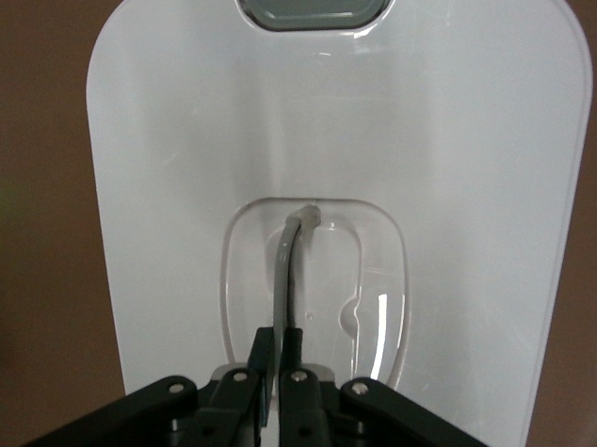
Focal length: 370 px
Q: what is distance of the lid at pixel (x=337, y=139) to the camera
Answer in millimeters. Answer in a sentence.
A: Looking through the camera, the lid at pixel (x=337, y=139) is about 243 millimeters away.
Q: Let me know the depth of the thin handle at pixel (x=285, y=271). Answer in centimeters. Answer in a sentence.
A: Along the camera's viewing axis, the thin handle at pixel (x=285, y=271) is 18.3 centimeters out.
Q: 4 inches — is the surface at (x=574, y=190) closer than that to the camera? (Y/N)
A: N
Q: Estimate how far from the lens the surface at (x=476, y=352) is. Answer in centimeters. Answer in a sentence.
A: The camera sees the surface at (x=476, y=352) at a depth of 26.2 centimeters.
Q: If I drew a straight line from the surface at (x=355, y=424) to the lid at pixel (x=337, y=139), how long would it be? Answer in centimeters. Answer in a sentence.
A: The actual distance between the surface at (x=355, y=424) and the lid at pixel (x=337, y=139) is close to 17.9 centimeters.
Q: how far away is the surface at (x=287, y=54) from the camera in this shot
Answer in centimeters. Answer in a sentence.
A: Relative to the camera, the surface at (x=287, y=54) sits at a depth of 23.5 centimeters.
